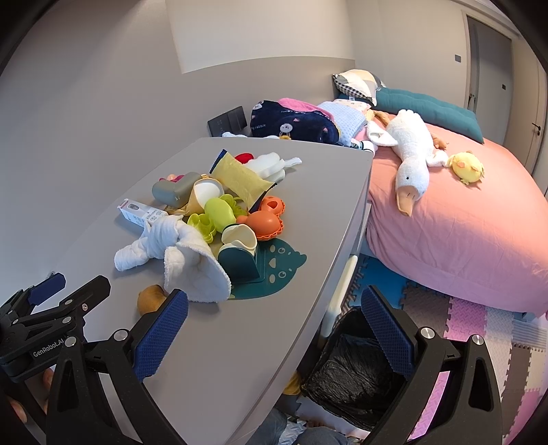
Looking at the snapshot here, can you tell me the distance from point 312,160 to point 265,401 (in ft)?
1.21

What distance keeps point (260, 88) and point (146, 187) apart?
0.63 meters

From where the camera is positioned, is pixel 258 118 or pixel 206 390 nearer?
pixel 206 390

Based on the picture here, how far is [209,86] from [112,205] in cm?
46.1

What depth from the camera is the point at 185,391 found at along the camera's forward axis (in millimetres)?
134

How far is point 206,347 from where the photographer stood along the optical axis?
165 millimetres

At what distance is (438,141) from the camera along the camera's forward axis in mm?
927

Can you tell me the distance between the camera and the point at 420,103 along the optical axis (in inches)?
48.08

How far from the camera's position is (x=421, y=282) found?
822 millimetres

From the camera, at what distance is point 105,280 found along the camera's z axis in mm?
124

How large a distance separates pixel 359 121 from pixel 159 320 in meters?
1.14

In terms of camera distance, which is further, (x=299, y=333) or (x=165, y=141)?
(x=165, y=141)

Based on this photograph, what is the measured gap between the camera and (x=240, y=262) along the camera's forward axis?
194 millimetres

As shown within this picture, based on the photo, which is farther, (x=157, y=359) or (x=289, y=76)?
(x=289, y=76)

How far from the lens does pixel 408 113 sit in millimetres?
910

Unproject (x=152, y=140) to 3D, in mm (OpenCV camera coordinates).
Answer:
(-322, -238, 451)

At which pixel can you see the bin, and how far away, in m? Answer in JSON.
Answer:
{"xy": [353, 370], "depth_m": 0.667}

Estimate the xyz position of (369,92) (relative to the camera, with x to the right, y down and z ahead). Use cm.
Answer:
(79.6, -115.7, 135.9)
